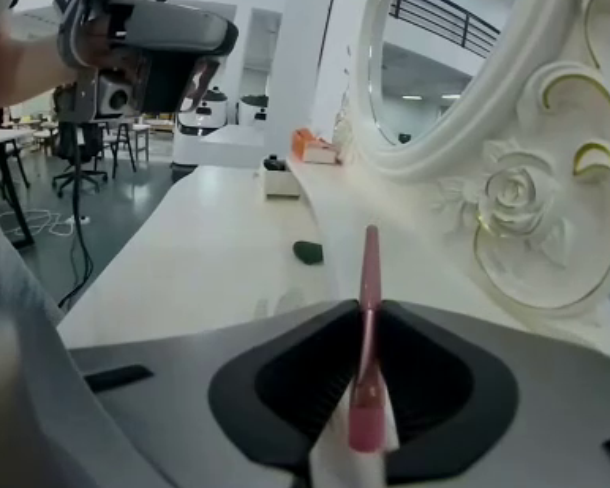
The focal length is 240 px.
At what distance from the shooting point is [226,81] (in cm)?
272.0

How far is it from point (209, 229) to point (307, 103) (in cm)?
105.5

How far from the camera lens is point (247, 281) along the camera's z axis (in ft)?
1.09

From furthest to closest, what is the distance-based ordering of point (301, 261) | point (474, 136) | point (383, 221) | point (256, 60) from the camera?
point (256, 60), point (301, 261), point (383, 221), point (474, 136)

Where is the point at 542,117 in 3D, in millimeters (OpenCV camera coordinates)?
(163, -81, 96)

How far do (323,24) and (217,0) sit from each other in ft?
8.78

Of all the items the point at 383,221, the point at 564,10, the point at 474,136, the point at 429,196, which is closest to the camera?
the point at 564,10

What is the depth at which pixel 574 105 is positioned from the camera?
0.07m

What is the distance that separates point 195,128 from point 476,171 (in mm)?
2997

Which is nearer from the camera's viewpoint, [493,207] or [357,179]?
[493,207]

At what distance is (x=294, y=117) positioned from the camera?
123.0 cm

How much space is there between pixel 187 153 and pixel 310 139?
2427 millimetres

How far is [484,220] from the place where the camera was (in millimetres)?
149

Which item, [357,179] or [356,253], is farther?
[357,179]

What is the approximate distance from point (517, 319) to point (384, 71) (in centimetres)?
52.5

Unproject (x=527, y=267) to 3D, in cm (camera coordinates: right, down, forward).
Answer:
(15.6, 2.7, 12.9)

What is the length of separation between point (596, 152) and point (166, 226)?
1.809ft

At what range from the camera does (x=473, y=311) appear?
16.4cm

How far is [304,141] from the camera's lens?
575 millimetres

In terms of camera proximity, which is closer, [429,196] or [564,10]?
[564,10]

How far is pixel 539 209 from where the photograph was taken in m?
0.11

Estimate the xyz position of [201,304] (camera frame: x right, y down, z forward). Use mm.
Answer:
(-121, 72, 290)

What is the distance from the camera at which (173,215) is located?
1.525 ft
